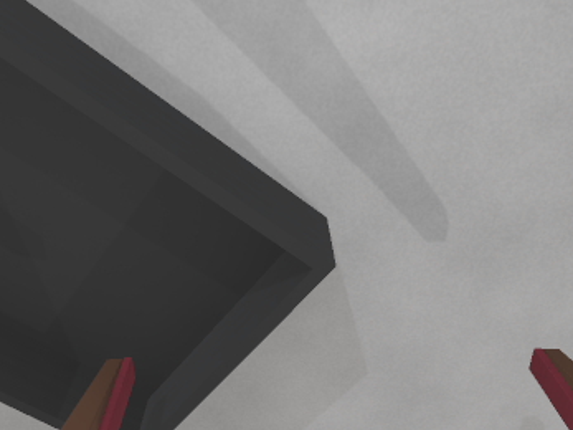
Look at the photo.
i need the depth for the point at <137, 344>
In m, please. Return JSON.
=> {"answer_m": 0.126}
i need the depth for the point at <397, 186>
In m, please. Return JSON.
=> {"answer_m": 0.111}
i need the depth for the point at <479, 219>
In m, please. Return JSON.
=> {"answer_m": 0.115}
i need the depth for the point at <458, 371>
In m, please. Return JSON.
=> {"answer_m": 0.136}
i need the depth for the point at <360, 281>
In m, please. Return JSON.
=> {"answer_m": 0.122}
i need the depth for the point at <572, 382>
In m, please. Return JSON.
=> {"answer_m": 0.100}
